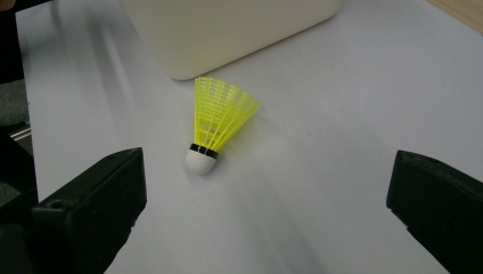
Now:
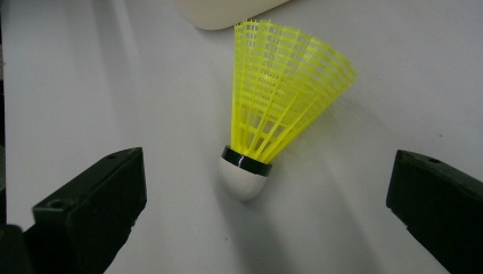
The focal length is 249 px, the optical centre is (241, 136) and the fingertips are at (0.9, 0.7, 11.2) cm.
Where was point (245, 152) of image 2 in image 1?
[202, 144]
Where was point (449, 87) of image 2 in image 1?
[316, 109]
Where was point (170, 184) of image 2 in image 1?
[156, 171]
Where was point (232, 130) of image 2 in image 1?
[195, 133]
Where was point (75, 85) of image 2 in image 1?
[86, 114]
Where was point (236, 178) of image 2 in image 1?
[197, 159]
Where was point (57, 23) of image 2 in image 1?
[71, 75]
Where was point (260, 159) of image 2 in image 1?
[211, 147]
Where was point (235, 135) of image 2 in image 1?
[196, 135]
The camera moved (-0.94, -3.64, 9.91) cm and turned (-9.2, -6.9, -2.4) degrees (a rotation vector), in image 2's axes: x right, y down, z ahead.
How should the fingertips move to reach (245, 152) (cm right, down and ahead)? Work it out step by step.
Match in image 1: (202, 144)
Lens distortion: small
With the camera's turn undone = (202, 144) rotated by (9.2, 6.9, 2.4) degrees = (233, 103)
Parallax in y = 103 - 152 = -49 px
Pixels from centre = 103 - 136 = -33 px
Depth = (focal length * move down - pixels from centre * move ahead) / parallax = (249 * (-3.64) - (-33) * 9.91) / (-49) = (-906.36 - (-327.03)) / (-49) = -579.33 / (-49) = 11.8 cm
Right of the camera = (x - centre x) * depth / focal length = (245 - 241) * 11.8 / 249 = 0.2 cm
Down from the camera = (y - centre y) * depth / focal length = (152 - 136) * 11.8 / 249 = 0.8 cm
From the fingertips = (right, down, depth) - fingertips = (0.2, 0.8, 11.8) - (0.9, 0.7, 11.2) = (-0.7, 0.1, 0.6) cm
Between the fingers? maybe
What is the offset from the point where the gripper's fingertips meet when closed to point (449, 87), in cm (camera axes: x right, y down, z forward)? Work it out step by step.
Match in image 1: (316, 109)
Lens distortion: small
With the camera's turn undone = (316, 109) rotated by (9.2, 6.9, 2.4) degrees = (355, 69)
Parallax in x = 355 - 449 = -94 px
Pixels from centre = 355 - 241 = 114 px
Depth = (focal length * move right - pixels from centre * move ahead) / parallax = (249 * (-0.94) - 114 * 9.91) / (-94) = (-234.06 - 1129.74) / (-94) = -1363.8 / (-94) = 14.5 cm
Right of the camera ~ 12.3 cm
Down from the camera ~ -2.9 cm
From the fingertips = (right, down, depth) - fingertips = (12.3, -2.9, 14.5) - (0.9, 0.7, 11.2) = (11.4, -3.6, 3.3) cm
Between the fingers? no
